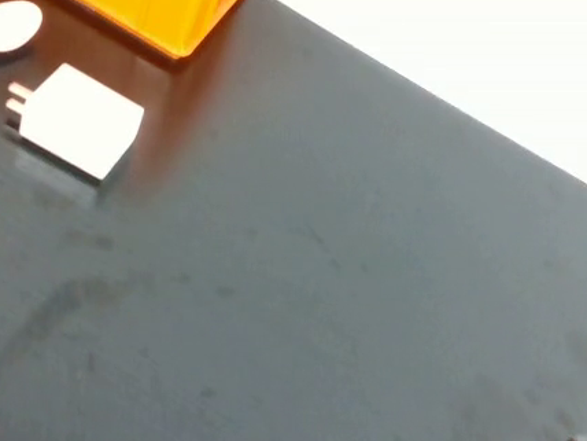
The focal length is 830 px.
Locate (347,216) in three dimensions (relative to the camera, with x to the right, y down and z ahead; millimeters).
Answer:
(37, -3, 566)

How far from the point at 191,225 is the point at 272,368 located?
0.103 m

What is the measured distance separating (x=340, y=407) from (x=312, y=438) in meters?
0.029

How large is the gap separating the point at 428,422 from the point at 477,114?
32.3 centimetres

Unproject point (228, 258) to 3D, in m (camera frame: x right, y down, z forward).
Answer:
(-0.039, 0.023, 0.498)

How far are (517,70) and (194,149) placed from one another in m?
0.286

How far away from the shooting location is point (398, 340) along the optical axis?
1.677 feet

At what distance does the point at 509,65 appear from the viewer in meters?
0.678

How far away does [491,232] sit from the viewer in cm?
61.8

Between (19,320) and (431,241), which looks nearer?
(19,320)

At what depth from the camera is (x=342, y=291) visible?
51.8cm

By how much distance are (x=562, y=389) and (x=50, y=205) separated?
1.125 ft

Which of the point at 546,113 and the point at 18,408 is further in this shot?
the point at 546,113

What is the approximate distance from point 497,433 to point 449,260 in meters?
0.131

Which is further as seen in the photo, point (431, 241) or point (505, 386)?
point (431, 241)

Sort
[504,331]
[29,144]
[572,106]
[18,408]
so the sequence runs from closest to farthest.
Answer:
[18,408] < [29,144] < [504,331] < [572,106]

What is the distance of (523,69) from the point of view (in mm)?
677

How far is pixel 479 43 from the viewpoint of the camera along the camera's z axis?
0.674 meters

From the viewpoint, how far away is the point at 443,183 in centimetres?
63.3

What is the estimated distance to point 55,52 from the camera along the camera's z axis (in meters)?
0.554

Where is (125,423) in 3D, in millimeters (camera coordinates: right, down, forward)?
(-82, 100, 403)

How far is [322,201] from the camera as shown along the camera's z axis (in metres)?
0.565

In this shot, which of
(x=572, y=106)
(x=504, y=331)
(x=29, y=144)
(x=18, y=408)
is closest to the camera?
(x=18, y=408)
